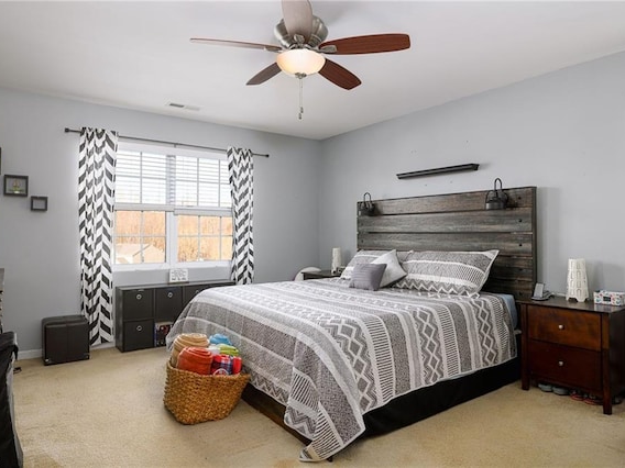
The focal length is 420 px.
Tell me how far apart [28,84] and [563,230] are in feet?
16.2

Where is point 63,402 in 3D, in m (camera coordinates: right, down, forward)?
(-1.80, 1.22, 3.02)

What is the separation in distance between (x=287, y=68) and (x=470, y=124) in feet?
7.80

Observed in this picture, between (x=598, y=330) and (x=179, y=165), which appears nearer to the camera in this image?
(x=598, y=330)

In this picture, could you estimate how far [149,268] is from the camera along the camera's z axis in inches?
189

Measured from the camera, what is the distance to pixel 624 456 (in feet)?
7.62

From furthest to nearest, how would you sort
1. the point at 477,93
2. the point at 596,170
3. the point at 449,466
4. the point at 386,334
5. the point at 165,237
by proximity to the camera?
the point at 165,237, the point at 477,93, the point at 596,170, the point at 386,334, the point at 449,466

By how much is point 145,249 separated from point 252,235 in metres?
1.31

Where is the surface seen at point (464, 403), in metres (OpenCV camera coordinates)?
(1.08, 1.21, 3.05)

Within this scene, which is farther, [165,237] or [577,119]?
[165,237]

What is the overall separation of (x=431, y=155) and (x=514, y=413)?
2.72 metres

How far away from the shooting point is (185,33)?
2902 mm

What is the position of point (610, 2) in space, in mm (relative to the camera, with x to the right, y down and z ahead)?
(1787, -1393, 2587)

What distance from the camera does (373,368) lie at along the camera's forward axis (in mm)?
2487

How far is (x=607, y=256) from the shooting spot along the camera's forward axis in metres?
3.32

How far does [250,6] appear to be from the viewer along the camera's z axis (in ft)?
8.39

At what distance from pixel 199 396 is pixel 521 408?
2186 millimetres

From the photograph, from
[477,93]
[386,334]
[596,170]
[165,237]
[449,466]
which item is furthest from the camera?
[165,237]

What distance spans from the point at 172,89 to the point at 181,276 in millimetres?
2080

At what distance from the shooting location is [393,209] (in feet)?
16.3

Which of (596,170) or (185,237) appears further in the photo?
(185,237)

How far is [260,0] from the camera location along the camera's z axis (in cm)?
250

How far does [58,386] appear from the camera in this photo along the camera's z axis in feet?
11.0
